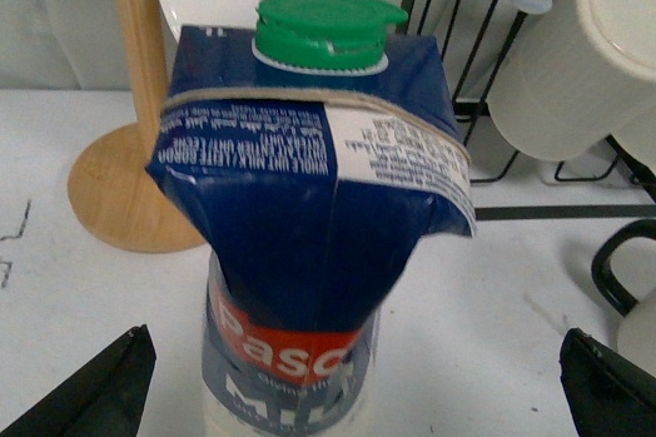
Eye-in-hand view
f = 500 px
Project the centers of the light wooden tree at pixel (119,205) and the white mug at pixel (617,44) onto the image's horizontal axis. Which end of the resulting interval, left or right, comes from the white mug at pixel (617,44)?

Right.

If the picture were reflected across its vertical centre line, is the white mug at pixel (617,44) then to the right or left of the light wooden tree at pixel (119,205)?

Left.

